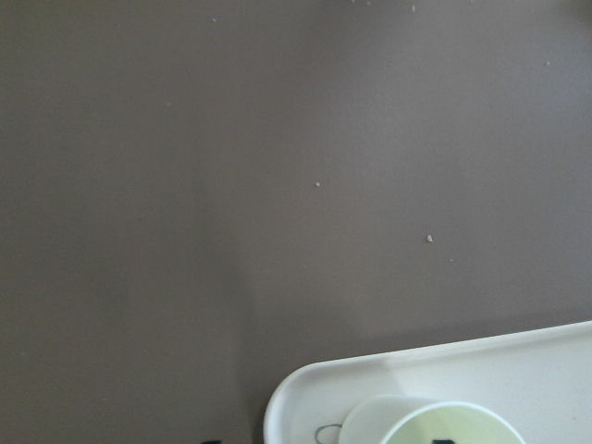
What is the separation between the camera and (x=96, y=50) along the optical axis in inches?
11.58

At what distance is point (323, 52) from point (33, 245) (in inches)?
9.38

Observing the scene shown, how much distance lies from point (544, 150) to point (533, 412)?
195 millimetres

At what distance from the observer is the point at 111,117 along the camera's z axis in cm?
28.7

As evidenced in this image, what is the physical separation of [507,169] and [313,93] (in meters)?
0.159

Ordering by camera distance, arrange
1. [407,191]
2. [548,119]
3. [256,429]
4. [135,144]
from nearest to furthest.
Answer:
[256,429] < [135,144] < [407,191] < [548,119]

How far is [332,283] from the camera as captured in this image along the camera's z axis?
29.0 cm

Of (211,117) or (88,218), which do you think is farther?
(211,117)

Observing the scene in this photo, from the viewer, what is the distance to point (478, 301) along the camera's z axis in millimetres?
304

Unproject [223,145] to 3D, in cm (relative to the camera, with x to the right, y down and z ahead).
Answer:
(-5.0, -5.4, 29.6)

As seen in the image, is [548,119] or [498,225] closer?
[498,225]

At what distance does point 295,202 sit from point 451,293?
127 mm

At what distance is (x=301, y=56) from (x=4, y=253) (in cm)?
23.8

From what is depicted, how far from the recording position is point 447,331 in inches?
11.64

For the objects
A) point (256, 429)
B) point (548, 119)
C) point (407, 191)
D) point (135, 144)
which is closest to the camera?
point (256, 429)

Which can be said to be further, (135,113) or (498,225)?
(498,225)

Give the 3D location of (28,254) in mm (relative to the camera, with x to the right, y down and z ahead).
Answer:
(-165, 19, 263)

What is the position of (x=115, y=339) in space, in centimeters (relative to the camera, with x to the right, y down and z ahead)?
(-11.0, 7.0, 26.1)

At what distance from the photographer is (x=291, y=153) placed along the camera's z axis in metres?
0.303

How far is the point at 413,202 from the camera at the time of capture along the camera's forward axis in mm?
311

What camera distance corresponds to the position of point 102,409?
0.831 ft

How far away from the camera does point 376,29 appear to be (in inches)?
13.15

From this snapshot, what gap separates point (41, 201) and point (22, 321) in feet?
0.243
